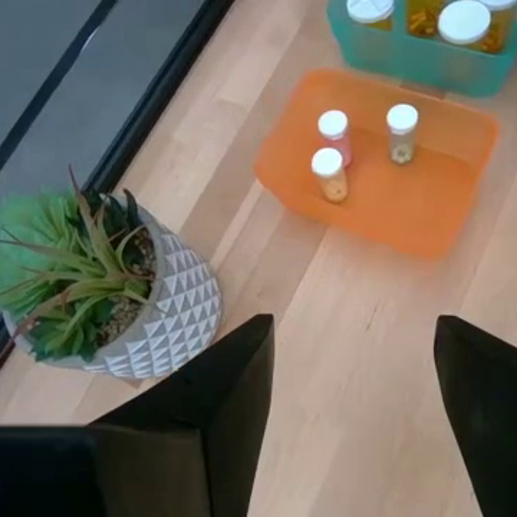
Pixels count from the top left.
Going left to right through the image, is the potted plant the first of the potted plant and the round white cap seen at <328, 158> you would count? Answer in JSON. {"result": "yes"}
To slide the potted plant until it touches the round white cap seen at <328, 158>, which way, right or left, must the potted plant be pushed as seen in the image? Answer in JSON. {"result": "right"}
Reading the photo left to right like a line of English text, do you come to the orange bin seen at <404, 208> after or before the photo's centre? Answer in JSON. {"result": "after"}
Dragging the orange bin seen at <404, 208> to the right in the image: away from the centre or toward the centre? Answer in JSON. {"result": "away from the centre"}
